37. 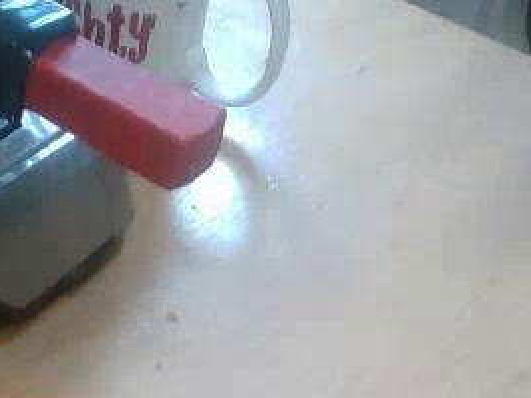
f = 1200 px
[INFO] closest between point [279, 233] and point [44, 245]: point [44, 245]
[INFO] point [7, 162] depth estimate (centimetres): 42.4
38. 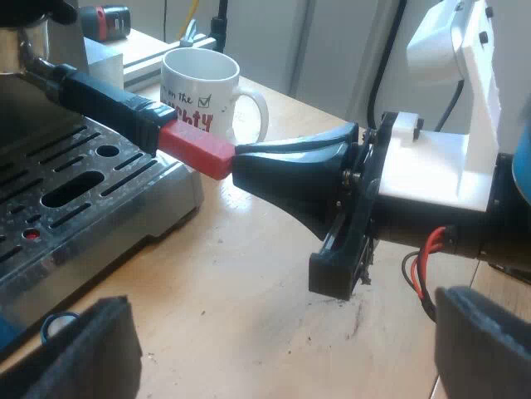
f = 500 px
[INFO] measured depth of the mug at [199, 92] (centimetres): 50.4
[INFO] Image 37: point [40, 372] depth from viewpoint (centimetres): 42.5
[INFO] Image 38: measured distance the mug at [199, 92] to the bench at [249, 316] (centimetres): 23.5
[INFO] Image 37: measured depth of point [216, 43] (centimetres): 63.5
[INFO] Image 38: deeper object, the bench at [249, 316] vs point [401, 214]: bench at [249, 316]
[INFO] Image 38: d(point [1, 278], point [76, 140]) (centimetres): 16.4
